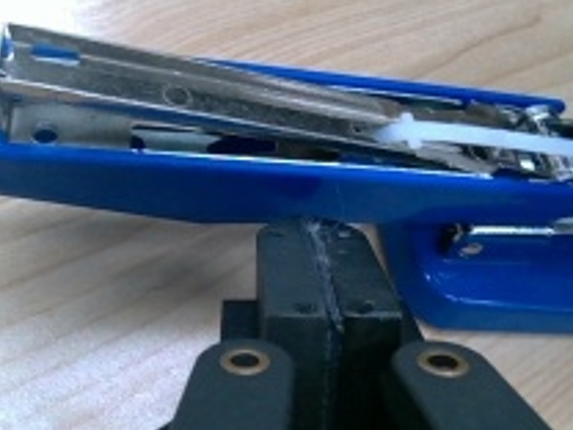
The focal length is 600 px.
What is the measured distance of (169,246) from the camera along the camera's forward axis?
0.123 metres

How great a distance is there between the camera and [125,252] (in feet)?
0.393

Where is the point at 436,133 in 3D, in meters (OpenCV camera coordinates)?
(0.027, -0.015, 0.112)

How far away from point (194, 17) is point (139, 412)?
0.112 meters

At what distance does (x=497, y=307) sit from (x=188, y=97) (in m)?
0.076

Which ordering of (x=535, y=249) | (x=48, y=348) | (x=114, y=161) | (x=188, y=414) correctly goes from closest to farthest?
(x=188, y=414) → (x=114, y=161) → (x=48, y=348) → (x=535, y=249)

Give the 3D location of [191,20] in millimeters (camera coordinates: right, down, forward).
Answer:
(-27, -54, 169)

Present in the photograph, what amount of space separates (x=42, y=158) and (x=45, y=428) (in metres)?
0.046

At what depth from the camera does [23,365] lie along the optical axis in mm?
101

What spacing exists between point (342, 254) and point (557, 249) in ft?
0.250

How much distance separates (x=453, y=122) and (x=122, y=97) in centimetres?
6.2

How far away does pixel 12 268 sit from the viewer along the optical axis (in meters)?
0.111

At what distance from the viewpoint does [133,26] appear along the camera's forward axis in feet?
0.529

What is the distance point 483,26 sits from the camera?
0.202 meters

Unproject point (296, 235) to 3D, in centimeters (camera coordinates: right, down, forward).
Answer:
(0.1, 0.3, 8.4)

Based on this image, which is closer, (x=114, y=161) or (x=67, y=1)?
(x=114, y=161)

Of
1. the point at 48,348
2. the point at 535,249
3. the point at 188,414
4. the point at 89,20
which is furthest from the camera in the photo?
the point at 89,20

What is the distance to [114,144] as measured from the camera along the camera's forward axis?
90 millimetres

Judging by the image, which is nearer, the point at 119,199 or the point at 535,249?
the point at 119,199

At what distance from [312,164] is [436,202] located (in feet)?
0.096

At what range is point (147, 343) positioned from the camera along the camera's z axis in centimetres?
11.0

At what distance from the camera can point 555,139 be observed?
12.2 centimetres

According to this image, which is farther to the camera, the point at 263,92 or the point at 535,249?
the point at 535,249
